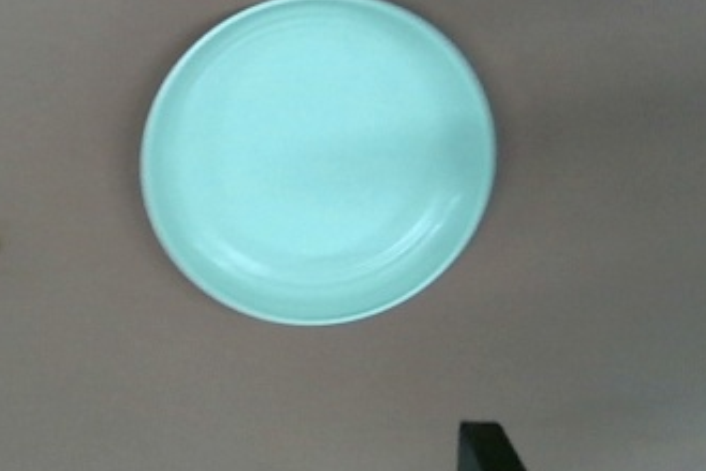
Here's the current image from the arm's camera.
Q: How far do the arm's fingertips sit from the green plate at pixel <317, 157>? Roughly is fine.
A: Right now, the green plate at pixel <317, 157> is 33 centimeters from the gripper tips.
